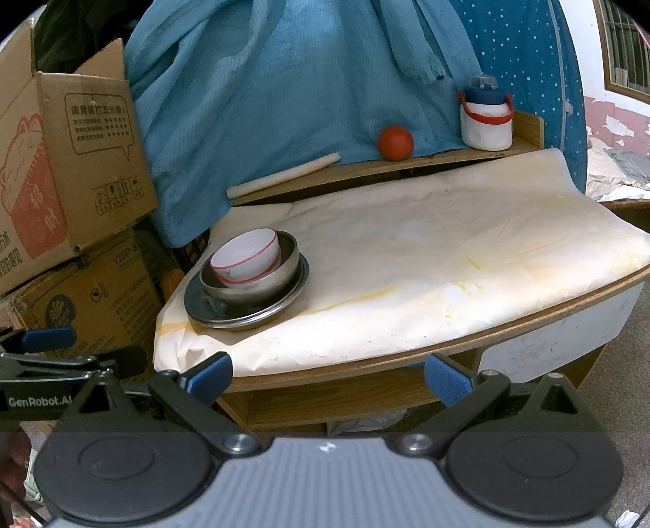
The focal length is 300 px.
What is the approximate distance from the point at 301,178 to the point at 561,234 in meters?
0.467

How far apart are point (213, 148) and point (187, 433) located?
461 mm

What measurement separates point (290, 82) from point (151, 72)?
0.866ft

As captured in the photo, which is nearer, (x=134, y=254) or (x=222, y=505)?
(x=222, y=505)

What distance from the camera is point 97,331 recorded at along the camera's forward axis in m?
0.261

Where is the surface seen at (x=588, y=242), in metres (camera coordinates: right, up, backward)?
(0.380, 0.063, -0.320)

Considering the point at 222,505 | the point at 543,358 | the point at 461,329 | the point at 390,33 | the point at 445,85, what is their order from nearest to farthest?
the point at 222,505 → the point at 461,329 → the point at 543,358 → the point at 390,33 → the point at 445,85

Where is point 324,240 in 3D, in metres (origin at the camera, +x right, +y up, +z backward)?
(-0.011, 0.070, -0.471)

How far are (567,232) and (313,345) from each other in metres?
0.408

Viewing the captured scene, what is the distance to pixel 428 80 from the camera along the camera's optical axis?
394mm

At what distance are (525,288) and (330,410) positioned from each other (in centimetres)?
29.8

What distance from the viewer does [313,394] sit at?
41.4 cm

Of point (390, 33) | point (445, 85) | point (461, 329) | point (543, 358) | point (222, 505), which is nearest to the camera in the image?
point (222, 505)

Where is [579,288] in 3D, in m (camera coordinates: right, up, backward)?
(0.290, -0.005, -0.264)

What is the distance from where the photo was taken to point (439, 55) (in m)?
0.447

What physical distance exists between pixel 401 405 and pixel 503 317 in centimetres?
19.3

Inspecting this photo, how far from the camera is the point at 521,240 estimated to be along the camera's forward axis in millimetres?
365

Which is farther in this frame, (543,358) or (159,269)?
(159,269)

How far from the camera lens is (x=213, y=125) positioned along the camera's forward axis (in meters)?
0.380

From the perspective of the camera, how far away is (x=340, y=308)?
33.2cm

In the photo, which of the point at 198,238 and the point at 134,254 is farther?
the point at 198,238

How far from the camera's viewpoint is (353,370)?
281 millimetres

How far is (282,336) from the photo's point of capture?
303mm
